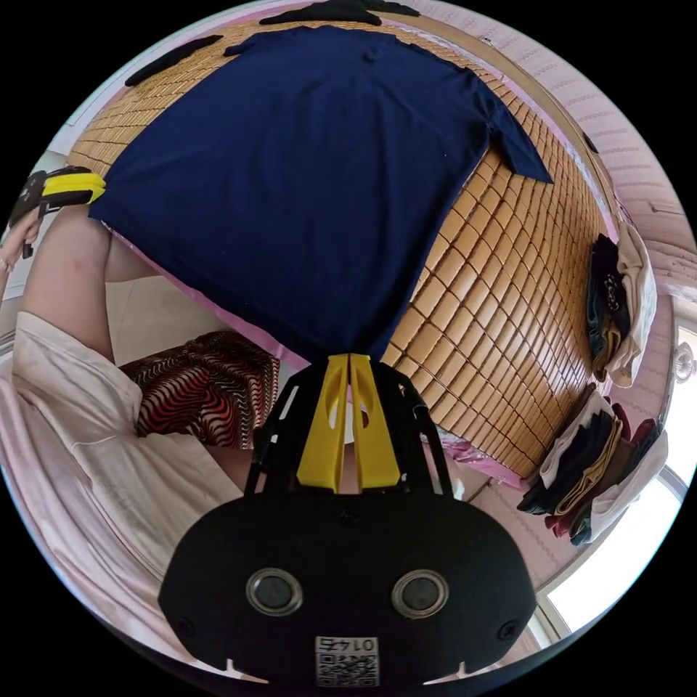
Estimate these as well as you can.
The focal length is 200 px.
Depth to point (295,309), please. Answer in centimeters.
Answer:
17.2
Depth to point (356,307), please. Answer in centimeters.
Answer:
17.1
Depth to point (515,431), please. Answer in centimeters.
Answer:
25.1
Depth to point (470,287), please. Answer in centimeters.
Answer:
18.7
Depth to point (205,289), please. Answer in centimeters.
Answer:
16.6
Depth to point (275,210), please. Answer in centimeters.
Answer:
14.5
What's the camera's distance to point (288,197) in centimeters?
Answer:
14.2
